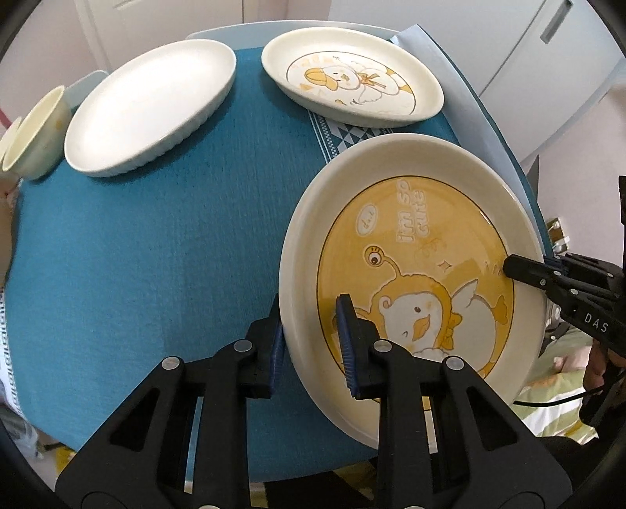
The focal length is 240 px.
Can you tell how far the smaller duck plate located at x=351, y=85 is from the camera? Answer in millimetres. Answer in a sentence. The z-distance from the camera to the smaller duck plate located at x=351, y=85 is 188 millimeters.
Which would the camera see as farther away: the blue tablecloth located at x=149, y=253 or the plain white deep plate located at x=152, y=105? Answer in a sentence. Seen from the camera, of the blue tablecloth located at x=149, y=253 and the plain white deep plate located at x=152, y=105 the further one is the plain white deep plate.
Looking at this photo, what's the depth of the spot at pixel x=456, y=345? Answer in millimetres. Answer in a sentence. The spot at pixel x=456, y=345 appears at a camera distance of 124 millimeters.
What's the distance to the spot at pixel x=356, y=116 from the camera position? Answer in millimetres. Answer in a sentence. The z-distance from the camera to the spot at pixel x=356, y=116 is 156 millimeters.
